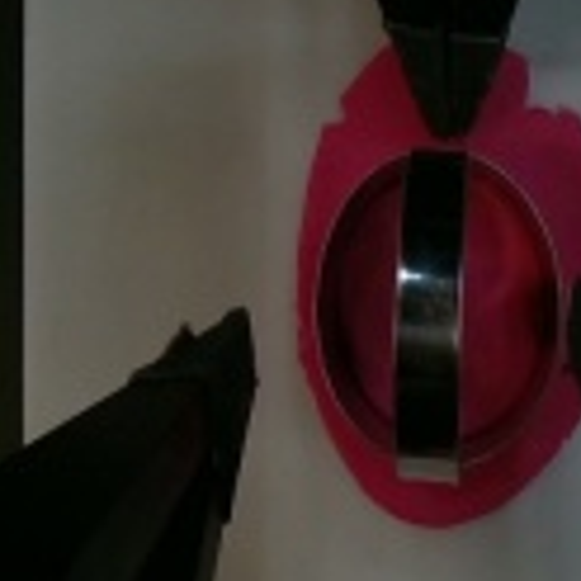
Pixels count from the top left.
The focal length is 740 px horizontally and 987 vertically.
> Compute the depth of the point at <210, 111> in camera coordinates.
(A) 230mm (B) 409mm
A
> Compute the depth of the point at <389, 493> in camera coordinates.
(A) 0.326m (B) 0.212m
B
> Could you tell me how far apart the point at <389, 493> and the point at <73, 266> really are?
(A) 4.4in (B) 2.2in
A
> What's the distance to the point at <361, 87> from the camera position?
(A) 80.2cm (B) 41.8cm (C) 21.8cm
C
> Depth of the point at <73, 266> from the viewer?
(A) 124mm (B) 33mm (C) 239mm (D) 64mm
C
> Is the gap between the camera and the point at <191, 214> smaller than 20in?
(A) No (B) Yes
B
